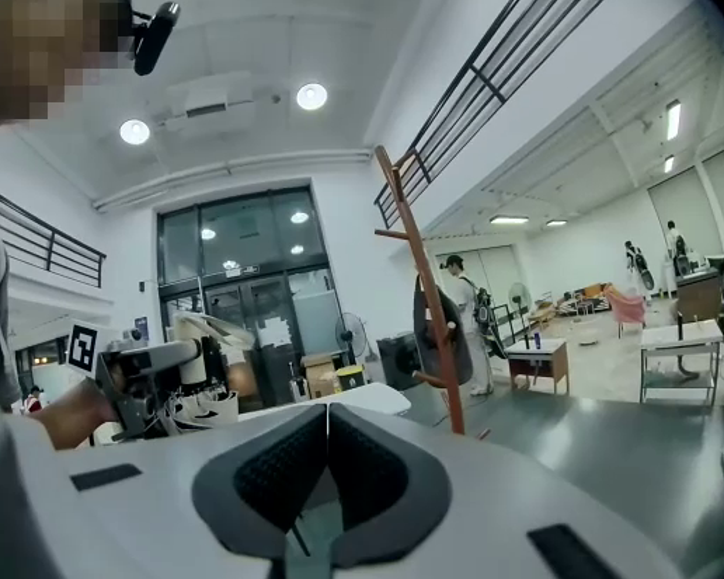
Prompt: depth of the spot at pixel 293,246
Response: The spot at pixel 293,246 has a depth from the camera of 4.15 metres.

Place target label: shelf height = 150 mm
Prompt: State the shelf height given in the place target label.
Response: The shelf height is 150 mm.

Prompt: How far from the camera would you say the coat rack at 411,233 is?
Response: The range from the camera to the coat rack at 411,233 is 0.53 metres.

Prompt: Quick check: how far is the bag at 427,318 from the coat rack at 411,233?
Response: Straight-line distance, the bag at 427,318 to the coat rack at 411,233: 0.22 metres.

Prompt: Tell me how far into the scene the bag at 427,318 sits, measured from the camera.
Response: In camera coordinates, the bag at 427,318 has a depth of 0.56 metres.

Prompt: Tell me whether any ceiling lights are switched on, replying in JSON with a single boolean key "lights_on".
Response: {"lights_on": true}

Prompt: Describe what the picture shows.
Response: A wide-angle view from a gripper shows a bright, high-ceilinged workspace with a wooden coat rack, desks, glass doors, railings above and several people in the background.

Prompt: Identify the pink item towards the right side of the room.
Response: It is a chair that is pink or has a pink cover over it.

